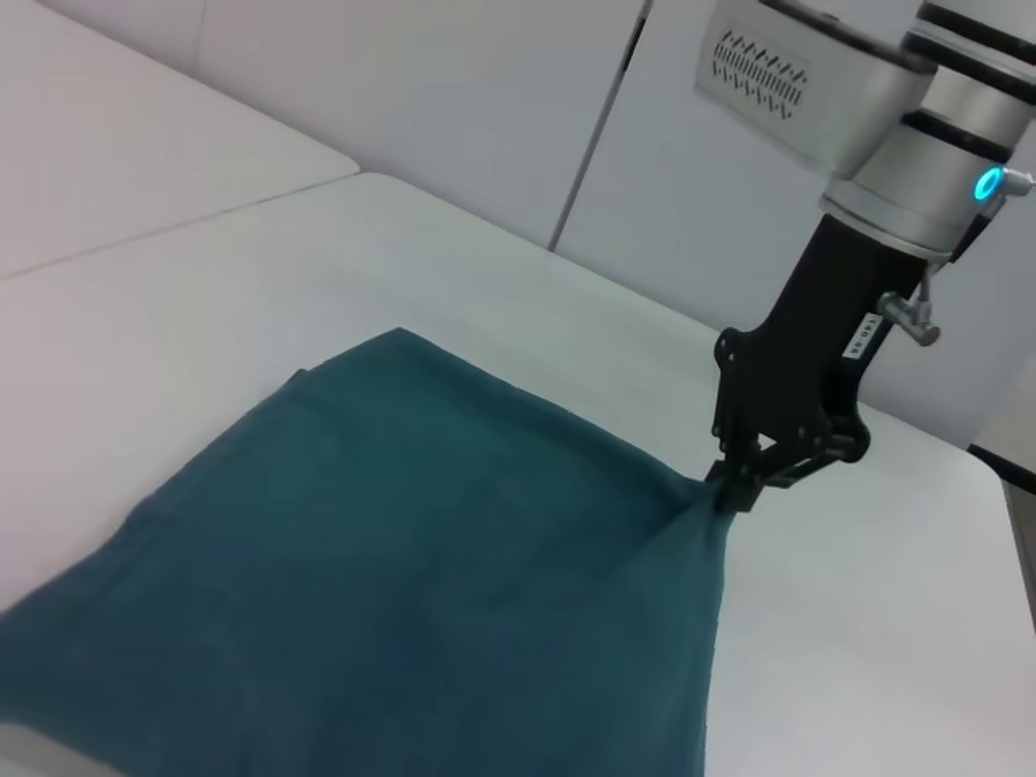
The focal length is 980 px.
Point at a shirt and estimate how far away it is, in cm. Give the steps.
Position in the image: (389, 549)
Opposite edges: (91, 553), (724, 553)
Size in pixels = 724 − 91 = 633 px
Actual size ≈ 29.7 cm
Distance from the camera = focal length × actual size ÷ size in pixels = 980 × 29.7 ÷ 633 = 46.0 cm
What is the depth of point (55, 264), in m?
0.541
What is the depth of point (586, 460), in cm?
54.8
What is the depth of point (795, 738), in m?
0.415
